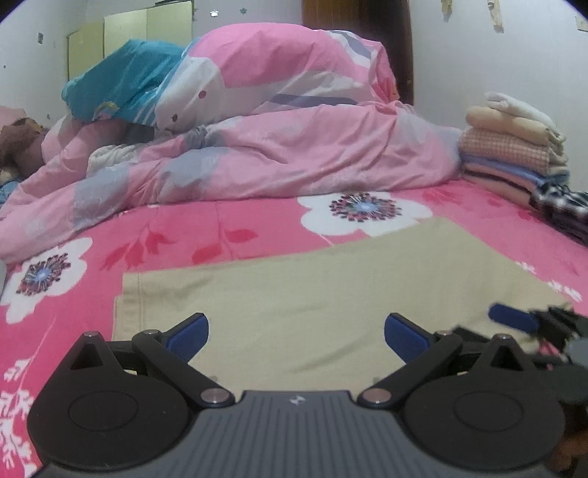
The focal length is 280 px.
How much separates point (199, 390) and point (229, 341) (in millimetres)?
165

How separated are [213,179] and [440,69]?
1854 mm

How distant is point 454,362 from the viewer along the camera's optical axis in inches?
3.11

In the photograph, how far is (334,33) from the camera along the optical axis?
63.6 cm

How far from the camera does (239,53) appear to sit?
1.829ft

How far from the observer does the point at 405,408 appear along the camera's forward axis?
0.053m

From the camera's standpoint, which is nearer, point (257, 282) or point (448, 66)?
point (257, 282)

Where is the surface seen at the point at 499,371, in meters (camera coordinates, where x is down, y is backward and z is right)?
(0.035, -0.058, 0.059)

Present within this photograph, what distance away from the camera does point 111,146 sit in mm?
608

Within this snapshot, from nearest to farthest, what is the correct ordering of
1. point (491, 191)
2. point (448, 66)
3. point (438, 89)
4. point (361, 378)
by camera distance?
point (361, 378) → point (491, 191) → point (448, 66) → point (438, 89)

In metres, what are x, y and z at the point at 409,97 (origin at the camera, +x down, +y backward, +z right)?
(-1.227, -1.802, 0.902)

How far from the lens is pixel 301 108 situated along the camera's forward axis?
629 millimetres

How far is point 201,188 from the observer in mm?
541

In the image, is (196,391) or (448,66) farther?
(448,66)

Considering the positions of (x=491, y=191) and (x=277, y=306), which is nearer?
(x=277, y=306)

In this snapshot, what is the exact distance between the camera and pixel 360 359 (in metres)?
0.199

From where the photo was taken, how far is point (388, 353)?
7.85 inches

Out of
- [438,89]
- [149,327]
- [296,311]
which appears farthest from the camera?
[438,89]

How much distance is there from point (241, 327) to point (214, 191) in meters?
0.378

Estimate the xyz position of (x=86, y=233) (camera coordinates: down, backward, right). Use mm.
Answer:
(-40, -459, -446)

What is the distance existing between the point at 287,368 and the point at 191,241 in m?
0.286

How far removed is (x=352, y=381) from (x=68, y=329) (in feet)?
1.029

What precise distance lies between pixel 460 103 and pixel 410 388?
6.429 ft
